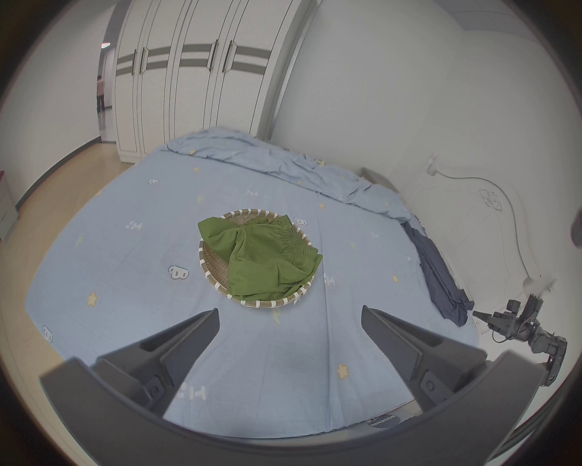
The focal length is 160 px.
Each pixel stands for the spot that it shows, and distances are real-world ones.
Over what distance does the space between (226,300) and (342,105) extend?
185.1 centimetres

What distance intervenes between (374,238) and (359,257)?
0.202m

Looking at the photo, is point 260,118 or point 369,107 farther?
point 369,107

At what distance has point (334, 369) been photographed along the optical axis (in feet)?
0.908

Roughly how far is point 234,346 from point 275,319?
0.353ft

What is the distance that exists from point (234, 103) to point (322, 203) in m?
1.005

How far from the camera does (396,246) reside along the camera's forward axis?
0.725m

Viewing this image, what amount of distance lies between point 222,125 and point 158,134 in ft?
2.164

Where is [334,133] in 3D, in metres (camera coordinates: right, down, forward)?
(0.476, -1.076, 1.497)

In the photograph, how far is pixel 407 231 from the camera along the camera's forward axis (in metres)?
0.880

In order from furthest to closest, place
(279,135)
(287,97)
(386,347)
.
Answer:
(279,135) → (287,97) → (386,347)

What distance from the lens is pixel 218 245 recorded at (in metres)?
0.308

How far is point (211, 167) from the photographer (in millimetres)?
672

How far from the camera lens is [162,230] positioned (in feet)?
1.225

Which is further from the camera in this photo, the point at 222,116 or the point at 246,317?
the point at 222,116

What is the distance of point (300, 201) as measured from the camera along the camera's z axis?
69.7 centimetres

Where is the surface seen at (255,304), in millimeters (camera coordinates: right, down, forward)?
(-64, 128, 265)

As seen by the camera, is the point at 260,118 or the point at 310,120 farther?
the point at 310,120

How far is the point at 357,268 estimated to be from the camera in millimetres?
524

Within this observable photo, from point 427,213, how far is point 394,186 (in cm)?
68.4

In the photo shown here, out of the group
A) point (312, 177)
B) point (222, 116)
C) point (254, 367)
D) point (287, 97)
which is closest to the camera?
point (254, 367)

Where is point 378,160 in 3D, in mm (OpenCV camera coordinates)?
(1072, -887, 1661)

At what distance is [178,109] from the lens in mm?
886
